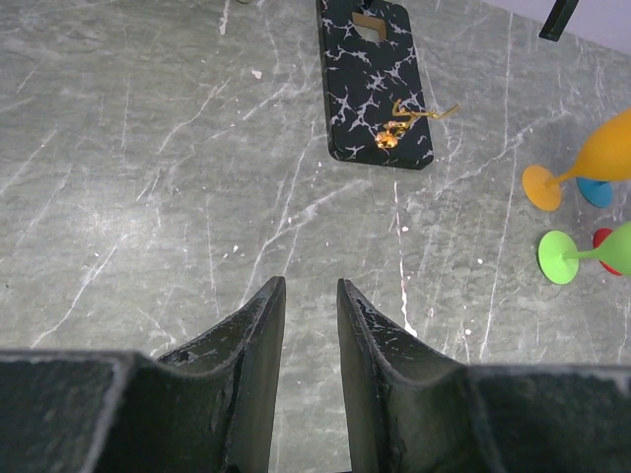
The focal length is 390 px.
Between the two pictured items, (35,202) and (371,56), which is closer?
(35,202)

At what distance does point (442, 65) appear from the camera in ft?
1.911

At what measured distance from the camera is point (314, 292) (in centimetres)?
40.4

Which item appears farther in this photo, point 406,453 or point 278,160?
point 278,160

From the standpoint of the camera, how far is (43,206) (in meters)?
0.344

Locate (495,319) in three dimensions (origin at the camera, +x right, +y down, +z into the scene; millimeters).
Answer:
(222, 99, 471)

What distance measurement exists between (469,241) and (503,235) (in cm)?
6.1

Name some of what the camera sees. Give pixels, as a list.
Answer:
- blue plastic wine glass (595,192)
- orange plastic wine glass (601,153)

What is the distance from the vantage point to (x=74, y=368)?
0.109 feet

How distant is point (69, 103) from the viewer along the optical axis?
14.92 inches

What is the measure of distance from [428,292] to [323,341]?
14.3 centimetres

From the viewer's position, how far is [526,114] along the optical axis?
61.5cm

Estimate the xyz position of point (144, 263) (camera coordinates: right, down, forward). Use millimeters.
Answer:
(-158, 23, 358)

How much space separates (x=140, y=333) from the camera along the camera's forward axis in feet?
1.113

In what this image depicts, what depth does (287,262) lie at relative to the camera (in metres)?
0.405

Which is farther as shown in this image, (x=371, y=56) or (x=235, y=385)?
(x=371, y=56)

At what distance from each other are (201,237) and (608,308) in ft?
1.849

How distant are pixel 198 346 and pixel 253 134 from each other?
38.4cm
